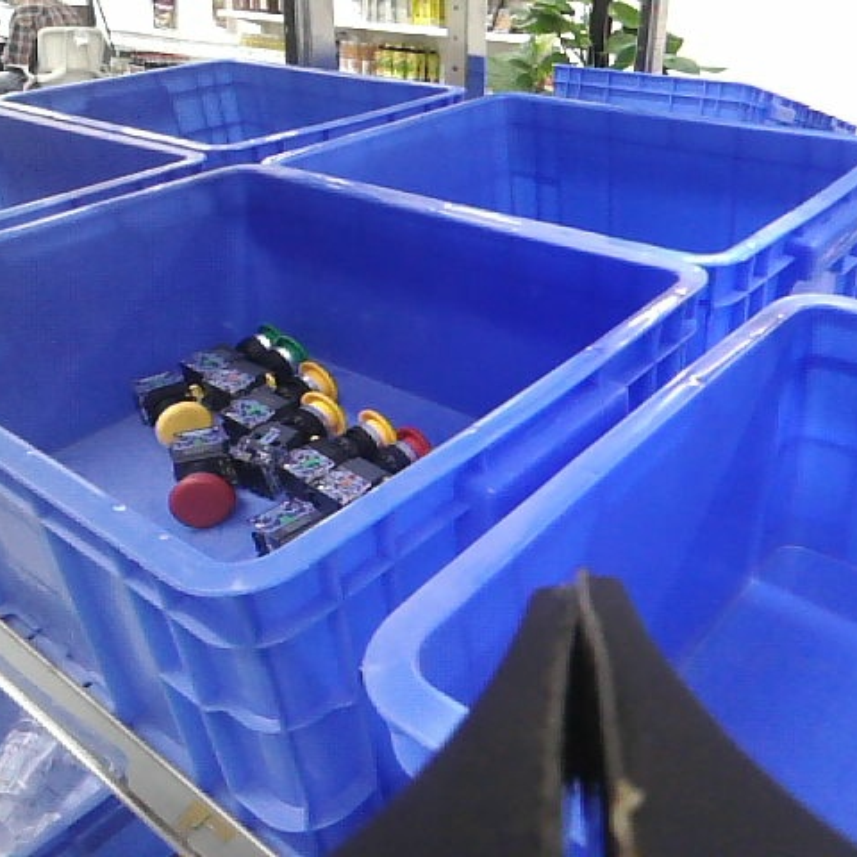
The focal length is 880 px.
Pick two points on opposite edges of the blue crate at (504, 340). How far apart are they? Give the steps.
True span ~ 34.2 cm
Edge pixels: (83, 667), (412, 198)
Span in the image = sqrt((412 - 83)**2 + (667 - 198)**2) = 573 px
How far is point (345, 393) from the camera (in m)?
0.678
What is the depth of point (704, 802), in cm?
6.7
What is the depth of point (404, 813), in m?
0.068
